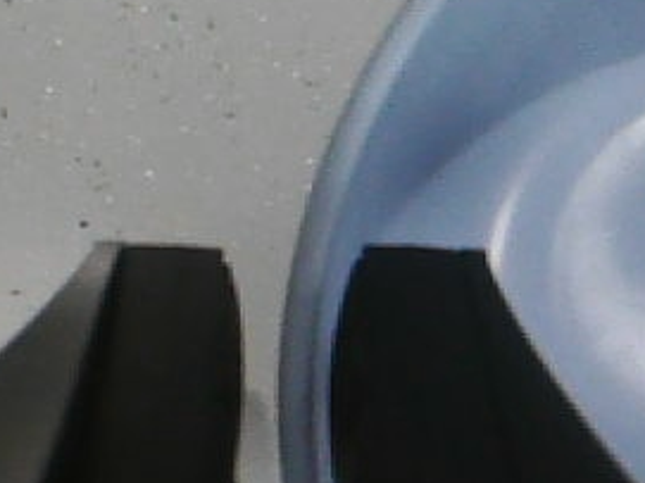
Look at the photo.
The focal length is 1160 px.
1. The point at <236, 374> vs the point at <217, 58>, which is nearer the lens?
the point at <236, 374>
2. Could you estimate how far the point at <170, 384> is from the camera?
around 9.4 cm
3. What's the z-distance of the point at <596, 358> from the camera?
around 17.6 cm
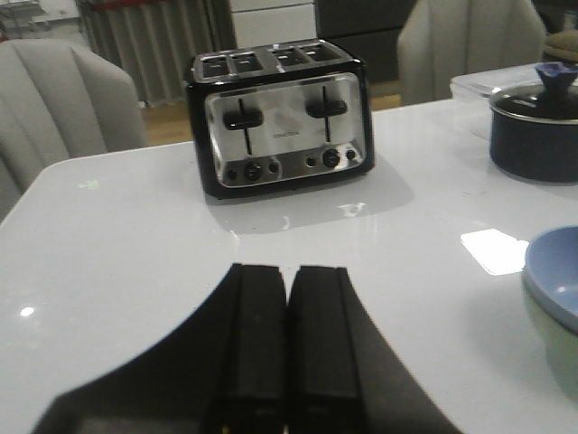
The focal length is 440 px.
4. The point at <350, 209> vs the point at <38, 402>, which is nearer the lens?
the point at <38, 402>
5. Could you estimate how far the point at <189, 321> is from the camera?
around 9.0 cm
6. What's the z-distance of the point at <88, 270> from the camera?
around 54.4 cm
